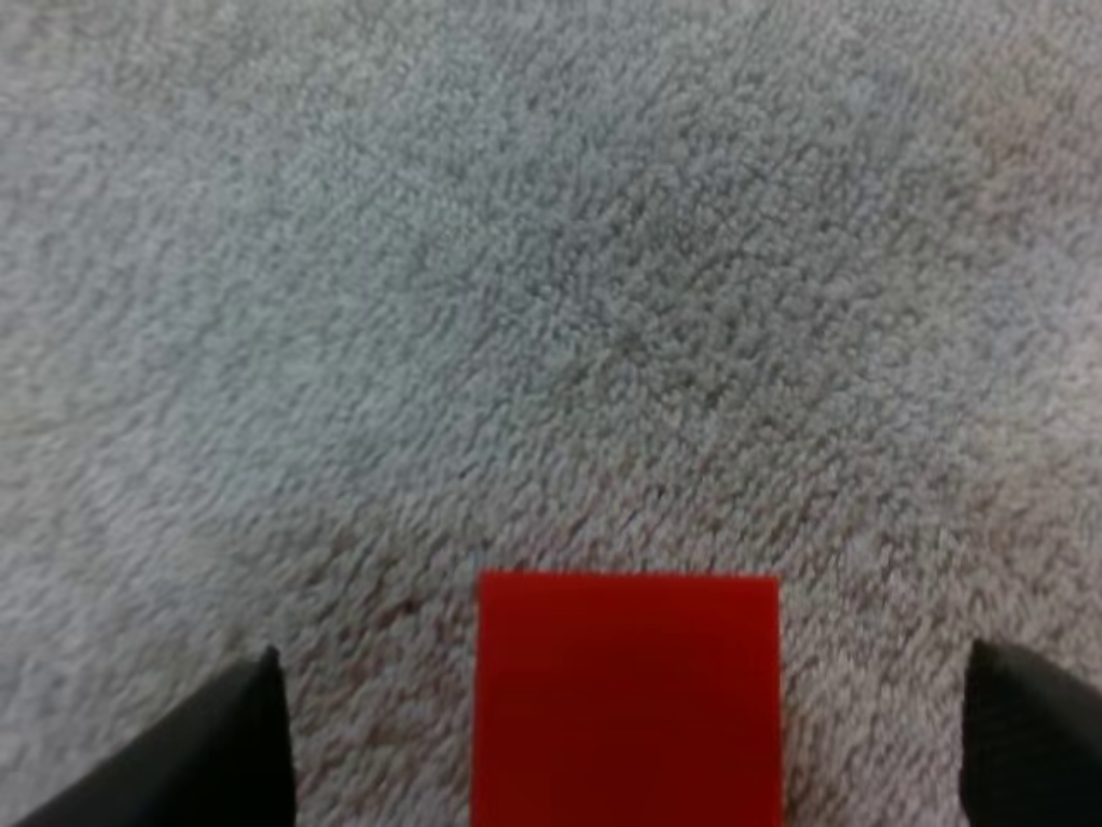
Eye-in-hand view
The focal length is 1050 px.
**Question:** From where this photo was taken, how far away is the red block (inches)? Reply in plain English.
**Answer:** 5.1 inches from the camera.

